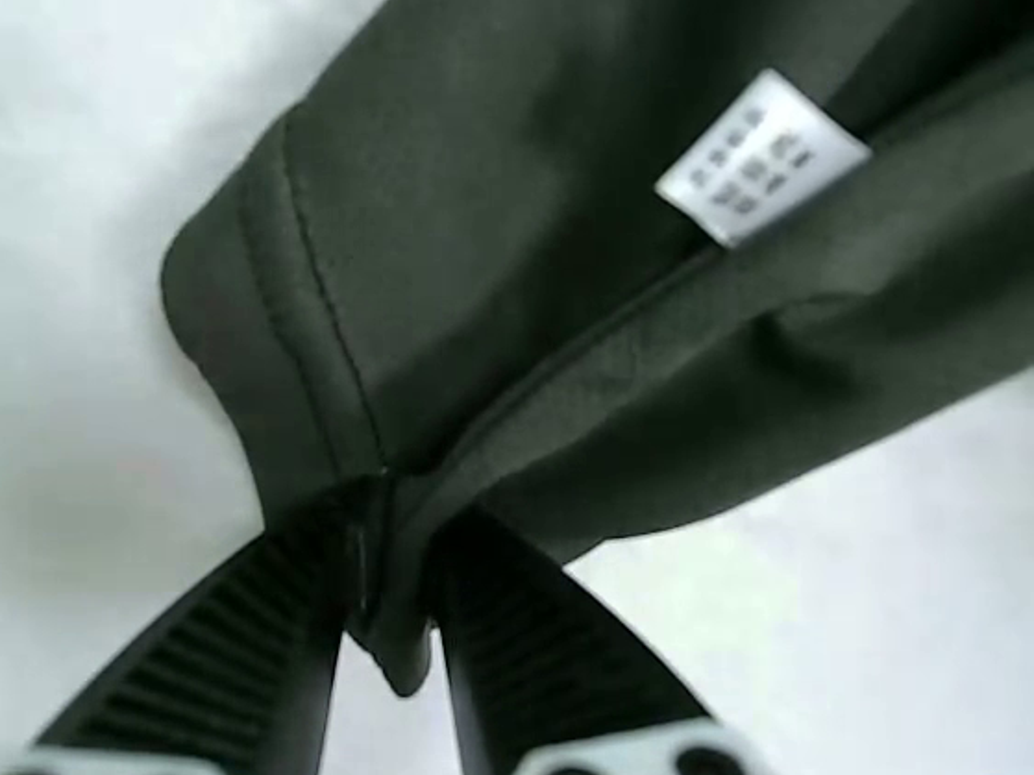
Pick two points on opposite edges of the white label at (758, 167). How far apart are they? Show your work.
Physical size: about 1.5 cm
Opposite edges: (714, 124), (799, 206)
Size in pixels = sqrt((799 - 714)^2 + (206 - 124)^2) = 118 px
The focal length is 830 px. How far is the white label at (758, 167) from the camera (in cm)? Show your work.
Distance = focal length * physical size / size in pixels = 830 * 1.5 / 118 = 10.6 cm
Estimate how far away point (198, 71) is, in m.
0.10
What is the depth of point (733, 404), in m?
0.12
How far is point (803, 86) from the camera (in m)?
0.10
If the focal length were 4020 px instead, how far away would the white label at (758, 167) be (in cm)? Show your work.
Distance = focal length * physical size / size in pixels = 4020 * 1.5 / 118 = 51.1 cm
